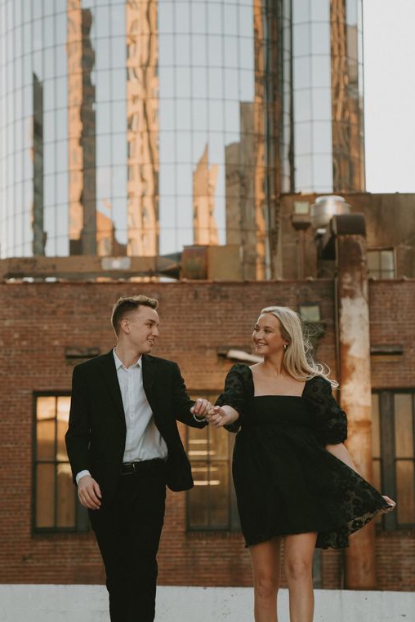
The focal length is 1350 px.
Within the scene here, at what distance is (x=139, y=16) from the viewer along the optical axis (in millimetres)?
72629

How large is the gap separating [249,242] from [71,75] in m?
13.4

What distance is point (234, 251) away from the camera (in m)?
27.0

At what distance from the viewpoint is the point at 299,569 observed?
6592 millimetres

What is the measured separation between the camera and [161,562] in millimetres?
21919

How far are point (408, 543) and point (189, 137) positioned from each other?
52170 mm

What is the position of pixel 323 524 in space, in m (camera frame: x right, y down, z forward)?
(0.57, 1.06, 6.70)

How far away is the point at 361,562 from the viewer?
21473mm

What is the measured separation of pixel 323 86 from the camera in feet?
240

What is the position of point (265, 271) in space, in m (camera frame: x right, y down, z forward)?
(3.09, -2.10, 71.68)

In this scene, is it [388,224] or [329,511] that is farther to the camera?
[388,224]

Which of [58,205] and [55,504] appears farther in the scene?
[58,205]

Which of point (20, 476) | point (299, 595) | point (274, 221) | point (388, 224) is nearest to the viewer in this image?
point (299, 595)

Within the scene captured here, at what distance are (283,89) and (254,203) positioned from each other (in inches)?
272

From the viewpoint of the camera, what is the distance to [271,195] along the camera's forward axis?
72.7m

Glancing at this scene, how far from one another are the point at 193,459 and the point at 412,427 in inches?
144

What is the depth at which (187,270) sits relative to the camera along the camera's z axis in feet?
82.4

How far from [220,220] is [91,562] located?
50.4 metres

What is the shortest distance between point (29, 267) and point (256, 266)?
39.8m

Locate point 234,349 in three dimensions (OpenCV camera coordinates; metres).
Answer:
(0.44, 0.64, 22.37)

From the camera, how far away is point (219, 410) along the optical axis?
660 centimetres

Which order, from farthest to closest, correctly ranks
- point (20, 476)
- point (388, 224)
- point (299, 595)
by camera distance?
point (388, 224)
point (20, 476)
point (299, 595)

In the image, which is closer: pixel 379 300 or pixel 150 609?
pixel 150 609
